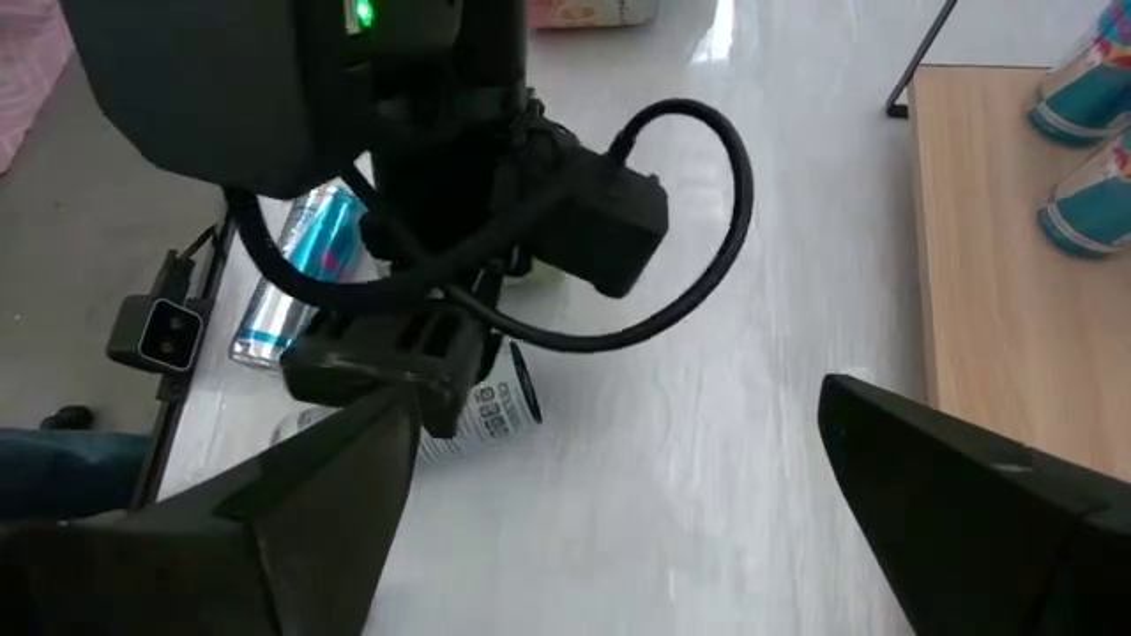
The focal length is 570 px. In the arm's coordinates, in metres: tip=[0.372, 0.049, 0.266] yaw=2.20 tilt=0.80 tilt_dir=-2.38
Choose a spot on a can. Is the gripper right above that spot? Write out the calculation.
Can: pixel (320, 239)
Spot straight below the gripper: (639, 529)
Offset right in the picture ≈ -0.210 m
Offset up in the picture ≈ 0.187 m
Picture right, in the arm's axes = (cos(yaw), sin(yaw)) = (cos(2.20), sin(2.20)) = (-0.589, 0.808)
Picture up, in the arm's axes = (-sin(yaw), cos(yaw)) = (-0.808, -0.589)
Move = offset right × picture right + offset up × picture up = -0.210 × (-0.589, 0.808) + 0.187 × (-0.808, -0.589) = (-0.027, -0.280) m
Goal = tip + move = (0.372, 0.049) + (-0.027, -0.280) = (0.345, -0.231) m
Length of the move = √((-0.027)² + (-0.280)²) = 0.281 m
Lined up (within 0.02 m)? 0.281 ≥ 0.02, so no
